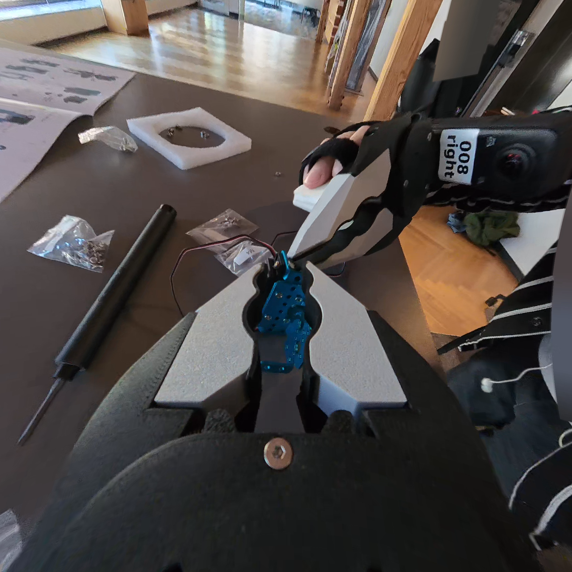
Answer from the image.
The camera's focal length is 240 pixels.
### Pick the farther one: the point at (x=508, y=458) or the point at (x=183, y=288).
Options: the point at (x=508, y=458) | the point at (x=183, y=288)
the point at (x=508, y=458)

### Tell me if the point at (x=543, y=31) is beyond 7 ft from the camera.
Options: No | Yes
Yes

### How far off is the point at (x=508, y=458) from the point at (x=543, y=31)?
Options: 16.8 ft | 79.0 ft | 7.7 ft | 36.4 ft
16.8 ft

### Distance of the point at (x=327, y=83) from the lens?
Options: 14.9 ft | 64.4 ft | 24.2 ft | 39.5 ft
14.9 ft

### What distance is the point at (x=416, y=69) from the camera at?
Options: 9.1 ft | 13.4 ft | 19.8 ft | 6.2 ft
6.2 ft

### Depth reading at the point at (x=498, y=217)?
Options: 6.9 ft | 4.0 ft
6.9 ft

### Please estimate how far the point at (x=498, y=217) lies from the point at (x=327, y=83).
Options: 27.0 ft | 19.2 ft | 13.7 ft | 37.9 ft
13.7 ft

